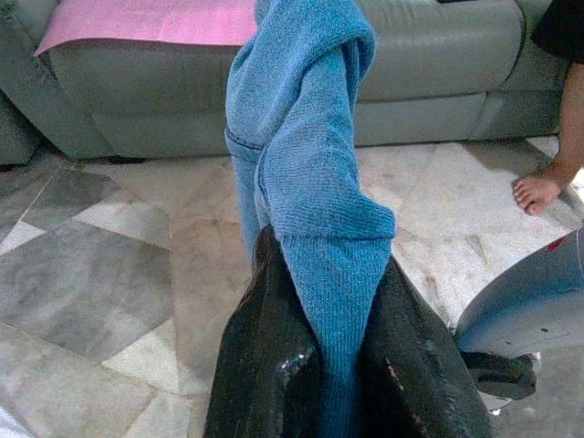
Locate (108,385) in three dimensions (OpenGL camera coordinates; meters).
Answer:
(-0.379, -0.339, -0.742)

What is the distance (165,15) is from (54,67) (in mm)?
275

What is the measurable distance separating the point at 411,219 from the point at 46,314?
938mm

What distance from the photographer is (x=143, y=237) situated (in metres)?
0.965

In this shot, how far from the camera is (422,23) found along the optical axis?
2.772 feet

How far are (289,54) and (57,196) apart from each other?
45.70 inches

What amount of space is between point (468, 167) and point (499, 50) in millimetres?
362

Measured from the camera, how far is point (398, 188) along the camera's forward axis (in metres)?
1.094

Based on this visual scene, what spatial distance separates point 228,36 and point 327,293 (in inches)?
32.94

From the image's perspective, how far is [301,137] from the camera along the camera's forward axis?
3.16 inches

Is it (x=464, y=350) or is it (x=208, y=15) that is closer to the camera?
(x=464, y=350)

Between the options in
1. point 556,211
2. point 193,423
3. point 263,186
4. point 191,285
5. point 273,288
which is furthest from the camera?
point 556,211

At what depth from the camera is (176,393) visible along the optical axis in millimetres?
733

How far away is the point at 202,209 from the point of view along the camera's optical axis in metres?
1.028

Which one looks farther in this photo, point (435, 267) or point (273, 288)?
point (435, 267)

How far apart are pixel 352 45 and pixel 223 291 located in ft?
2.724

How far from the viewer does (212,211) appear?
1.025 meters

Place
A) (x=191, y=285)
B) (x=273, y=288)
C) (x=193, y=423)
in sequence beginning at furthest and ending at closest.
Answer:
(x=191, y=285) > (x=193, y=423) > (x=273, y=288)

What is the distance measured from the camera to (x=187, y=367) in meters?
0.766

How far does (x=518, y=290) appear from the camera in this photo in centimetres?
35.6

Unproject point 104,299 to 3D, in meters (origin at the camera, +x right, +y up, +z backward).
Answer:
(-0.446, -0.189, -0.857)

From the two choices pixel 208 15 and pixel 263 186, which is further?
pixel 208 15

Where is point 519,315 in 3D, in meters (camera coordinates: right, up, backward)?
(0.220, -0.094, -0.355)
